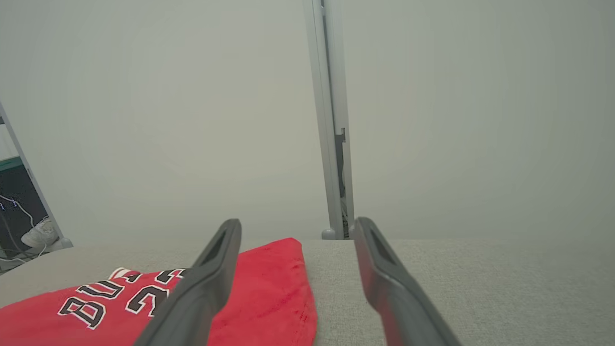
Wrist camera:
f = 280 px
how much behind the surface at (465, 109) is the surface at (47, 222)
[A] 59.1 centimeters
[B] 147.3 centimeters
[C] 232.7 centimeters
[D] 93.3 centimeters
A
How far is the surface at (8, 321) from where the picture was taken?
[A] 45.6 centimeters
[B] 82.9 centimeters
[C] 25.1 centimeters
C
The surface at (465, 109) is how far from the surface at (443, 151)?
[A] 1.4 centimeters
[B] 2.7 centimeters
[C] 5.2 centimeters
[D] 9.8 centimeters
D
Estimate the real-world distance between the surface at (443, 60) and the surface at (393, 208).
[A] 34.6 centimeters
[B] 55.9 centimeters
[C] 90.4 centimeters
A
